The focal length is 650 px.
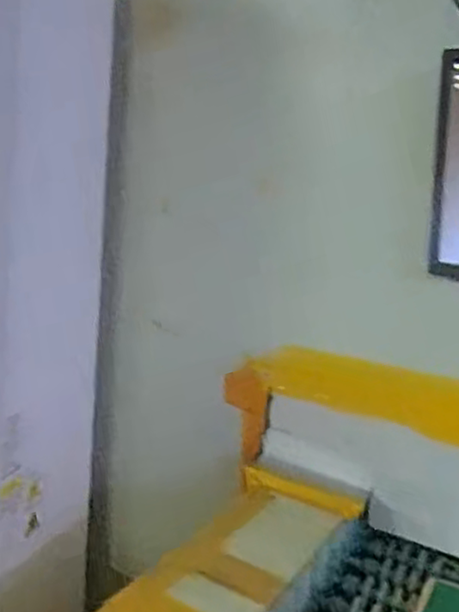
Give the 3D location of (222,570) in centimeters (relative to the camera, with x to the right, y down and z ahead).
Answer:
(-1.0, 30.9, 83.1)

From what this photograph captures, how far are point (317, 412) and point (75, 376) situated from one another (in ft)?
1.769

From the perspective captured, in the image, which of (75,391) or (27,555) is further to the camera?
(75,391)

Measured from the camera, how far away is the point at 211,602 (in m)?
0.777

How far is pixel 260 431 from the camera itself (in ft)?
3.675

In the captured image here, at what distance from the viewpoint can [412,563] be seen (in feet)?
3.327

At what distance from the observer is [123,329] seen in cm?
135.2

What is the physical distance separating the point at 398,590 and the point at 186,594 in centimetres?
32.8

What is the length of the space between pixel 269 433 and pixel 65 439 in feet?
1.417

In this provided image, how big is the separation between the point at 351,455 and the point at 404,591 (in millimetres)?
191

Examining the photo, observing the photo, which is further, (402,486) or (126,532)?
(126,532)

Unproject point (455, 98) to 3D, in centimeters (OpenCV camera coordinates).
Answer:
(29.0, -26.6, 81.0)

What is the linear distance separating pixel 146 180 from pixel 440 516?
31.73 inches

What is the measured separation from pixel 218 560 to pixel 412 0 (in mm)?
844

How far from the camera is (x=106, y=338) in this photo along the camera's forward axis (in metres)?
1.361

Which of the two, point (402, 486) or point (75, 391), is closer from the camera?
point (402, 486)

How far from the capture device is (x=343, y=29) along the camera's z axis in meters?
1.017

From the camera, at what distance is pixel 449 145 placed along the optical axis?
0.839 m

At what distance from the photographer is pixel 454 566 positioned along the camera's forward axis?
99.2cm

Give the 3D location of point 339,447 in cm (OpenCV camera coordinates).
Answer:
(17.0, 21.5, 106.5)

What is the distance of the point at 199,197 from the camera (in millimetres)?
1303
